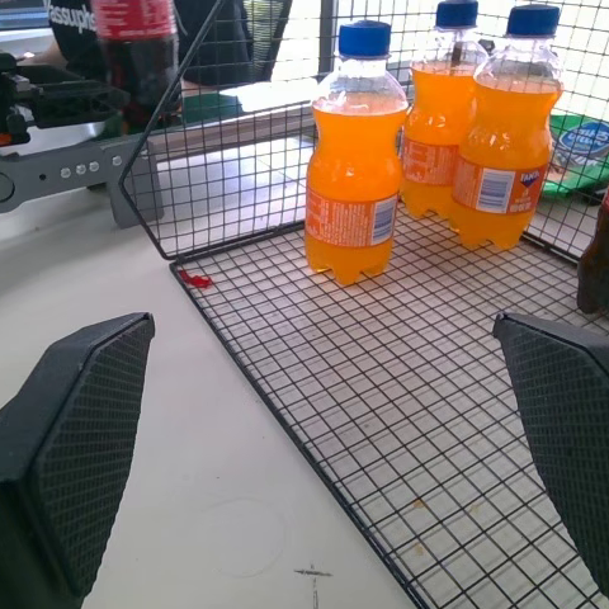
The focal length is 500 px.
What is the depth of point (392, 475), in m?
0.228
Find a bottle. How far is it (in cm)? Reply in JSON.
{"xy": [360, 104], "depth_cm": 28.8}
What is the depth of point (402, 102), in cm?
29.4
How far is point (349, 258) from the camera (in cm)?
33.3
